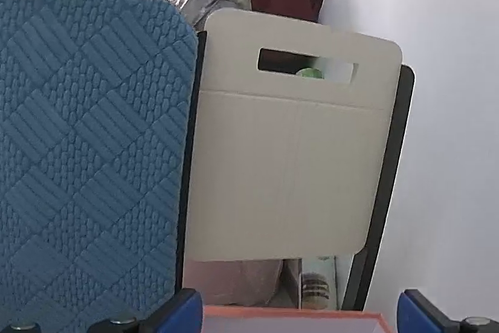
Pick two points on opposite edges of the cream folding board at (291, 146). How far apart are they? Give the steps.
Physical size ~ 35.3 cm
Endpoints: (279, 259), (306, 22)
Apparent size = sqrt((306 - 279)**2 + (259 - 22)**2) = 239 px
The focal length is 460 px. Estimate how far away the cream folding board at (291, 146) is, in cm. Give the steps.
Distance = focal length * physical size / apparent size = 460 * 35.3 / 239 = 67.9 cm
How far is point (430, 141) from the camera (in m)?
0.897
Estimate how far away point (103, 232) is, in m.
0.542
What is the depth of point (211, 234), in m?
0.643
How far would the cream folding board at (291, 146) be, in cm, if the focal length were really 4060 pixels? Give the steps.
Distance = focal length * physical size / apparent size = 4060 * 35.3 / 239 = 599.7 cm
